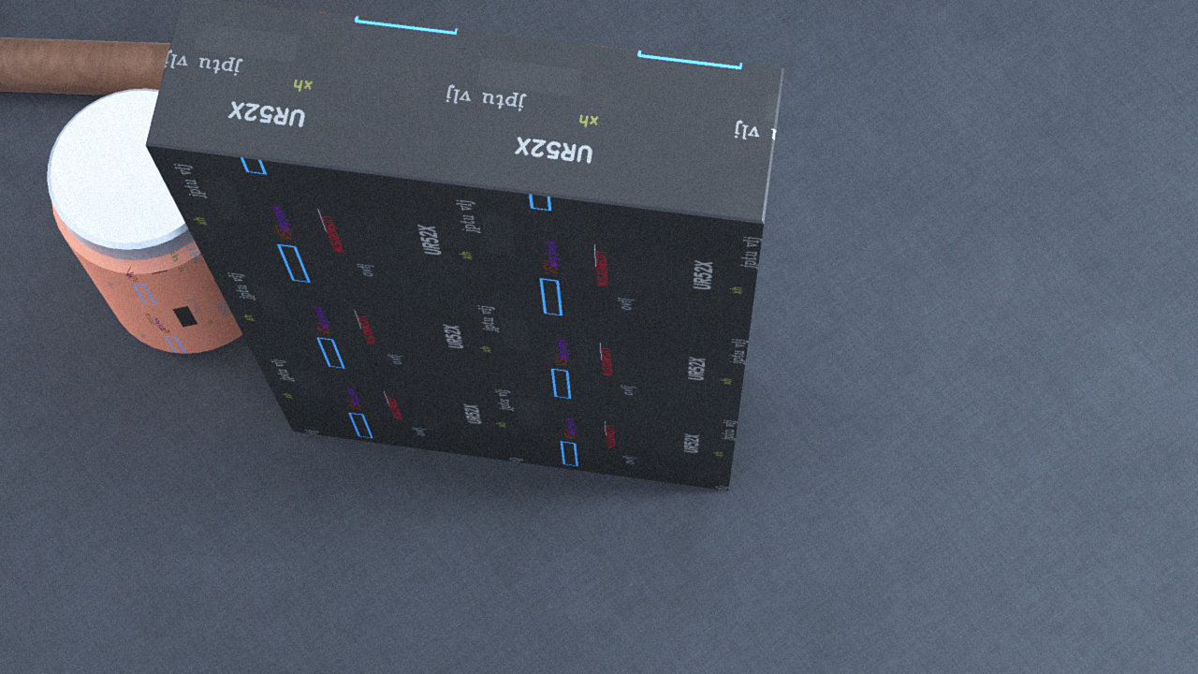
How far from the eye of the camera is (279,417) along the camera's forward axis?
36.09 inches

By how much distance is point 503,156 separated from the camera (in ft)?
2.097

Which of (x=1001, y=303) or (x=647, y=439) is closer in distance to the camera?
(x=647, y=439)

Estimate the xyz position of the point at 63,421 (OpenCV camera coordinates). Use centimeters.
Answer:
(-23.7, 3.7, 91.8)

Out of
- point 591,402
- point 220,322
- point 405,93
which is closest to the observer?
point 405,93

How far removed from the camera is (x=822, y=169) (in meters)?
0.953

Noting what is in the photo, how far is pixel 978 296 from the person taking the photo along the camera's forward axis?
0.930m

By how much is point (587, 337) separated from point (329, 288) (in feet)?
0.306

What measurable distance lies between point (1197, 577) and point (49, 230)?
53.2 cm

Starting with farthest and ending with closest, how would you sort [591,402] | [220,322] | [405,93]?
1. [220,322]
2. [591,402]
3. [405,93]

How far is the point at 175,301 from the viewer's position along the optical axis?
0.866 metres

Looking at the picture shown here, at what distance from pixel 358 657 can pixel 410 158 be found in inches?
12.14

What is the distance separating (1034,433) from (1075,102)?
16.4 cm

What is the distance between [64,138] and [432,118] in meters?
0.251

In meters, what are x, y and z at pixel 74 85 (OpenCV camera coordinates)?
(-0.241, -0.116, 0.957)

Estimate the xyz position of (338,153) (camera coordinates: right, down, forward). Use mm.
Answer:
(-80, -56, 641)

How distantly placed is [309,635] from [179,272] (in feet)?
0.540

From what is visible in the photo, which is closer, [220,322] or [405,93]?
[405,93]

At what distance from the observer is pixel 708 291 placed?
2.257ft

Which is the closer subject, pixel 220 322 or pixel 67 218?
pixel 67 218

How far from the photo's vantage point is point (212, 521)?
901mm

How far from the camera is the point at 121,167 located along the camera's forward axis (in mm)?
829

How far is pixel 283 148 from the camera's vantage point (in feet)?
2.105
